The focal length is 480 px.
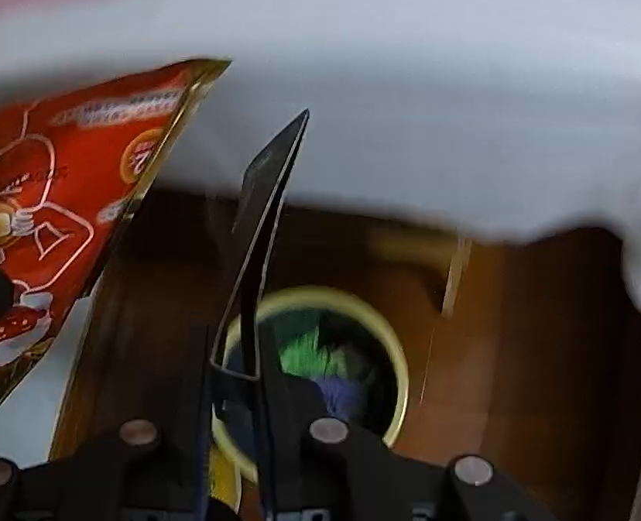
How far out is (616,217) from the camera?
0.244 m

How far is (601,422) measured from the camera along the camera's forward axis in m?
0.671

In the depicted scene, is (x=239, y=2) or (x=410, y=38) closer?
(x=410, y=38)

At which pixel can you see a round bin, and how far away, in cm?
(391, 341), 54.1 cm

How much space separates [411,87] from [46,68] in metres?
0.193

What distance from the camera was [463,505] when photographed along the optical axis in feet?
0.236

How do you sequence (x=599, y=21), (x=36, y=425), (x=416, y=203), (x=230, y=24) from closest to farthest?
(x=599, y=21) → (x=230, y=24) → (x=416, y=203) → (x=36, y=425)

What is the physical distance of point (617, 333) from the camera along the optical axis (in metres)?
0.710

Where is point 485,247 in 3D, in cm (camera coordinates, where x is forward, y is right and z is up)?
(80.3, 29.3, 1.8)

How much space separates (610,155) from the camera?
18.9 cm

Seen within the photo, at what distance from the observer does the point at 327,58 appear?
180 mm

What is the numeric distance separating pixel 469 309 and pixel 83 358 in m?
0.692

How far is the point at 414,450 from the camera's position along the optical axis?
72.2 centimetres

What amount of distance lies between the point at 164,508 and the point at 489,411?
0.746m

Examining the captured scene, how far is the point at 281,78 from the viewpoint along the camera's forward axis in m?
0.190

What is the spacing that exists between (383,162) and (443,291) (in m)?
0.592

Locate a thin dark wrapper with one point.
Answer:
(267, 192)

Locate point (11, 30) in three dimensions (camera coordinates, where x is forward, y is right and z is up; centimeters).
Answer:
(23.7, -19.9, 15.1)

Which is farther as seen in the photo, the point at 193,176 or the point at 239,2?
the point at 193,176
